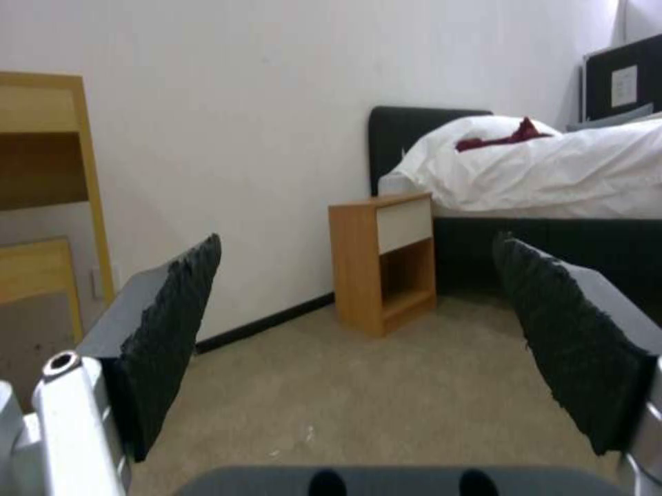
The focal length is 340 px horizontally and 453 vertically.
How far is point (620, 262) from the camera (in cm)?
110.6
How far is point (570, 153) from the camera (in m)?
1.17
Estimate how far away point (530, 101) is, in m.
3.08
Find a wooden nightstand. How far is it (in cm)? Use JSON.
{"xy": [383, 242], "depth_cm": 135.4}
